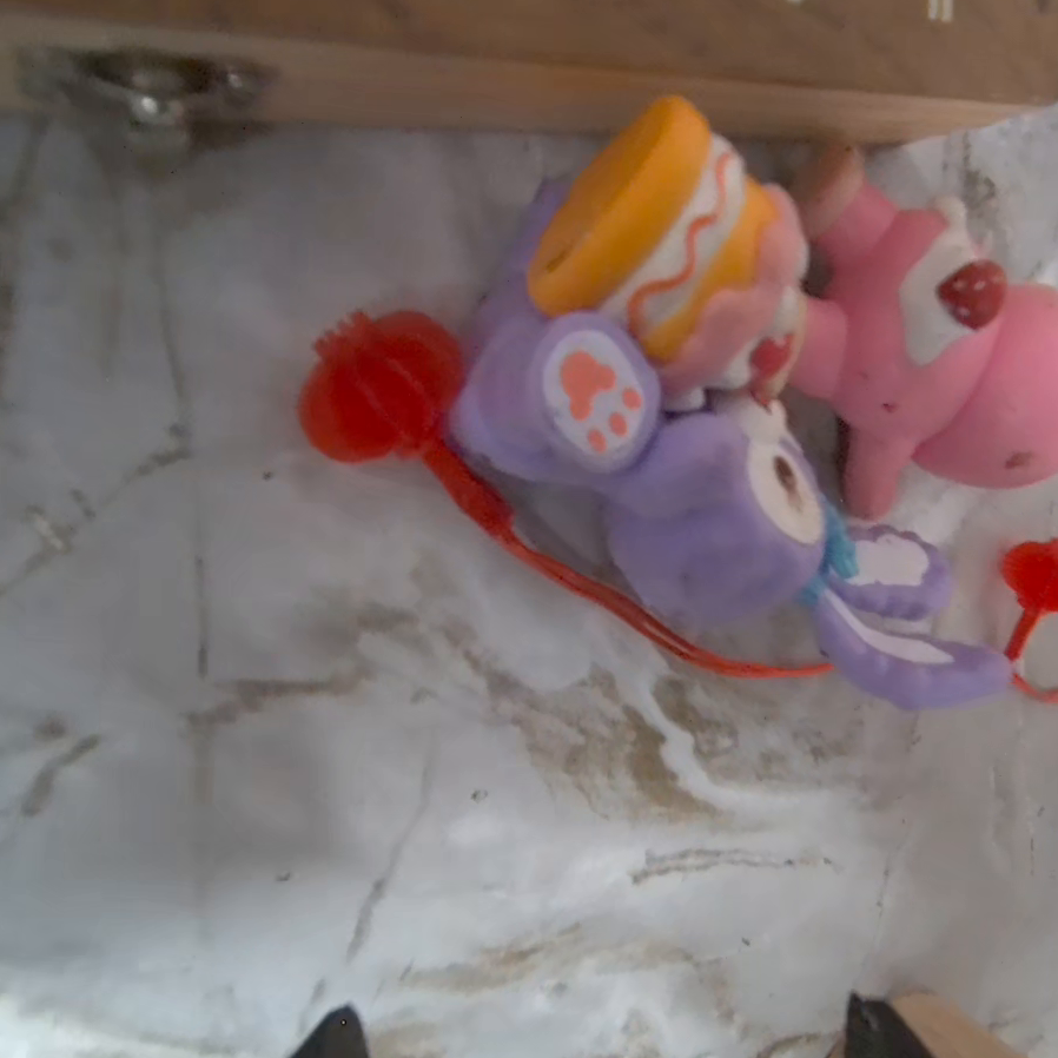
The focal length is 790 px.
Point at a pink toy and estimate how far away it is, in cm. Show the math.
Location: (963, 375)
Endpoints: (800, 181), (1016, 486)
Apparent size = √((1016 - 800)² + (486 - 181)²) = 374 px
True size ≈ 6.0 cm
Depth = focal length · true size / apparent size = 790 · 6.0 / 374 = 12.7 cm
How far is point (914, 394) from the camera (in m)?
0.12
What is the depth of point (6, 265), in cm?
8.2
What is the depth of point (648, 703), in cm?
13.8
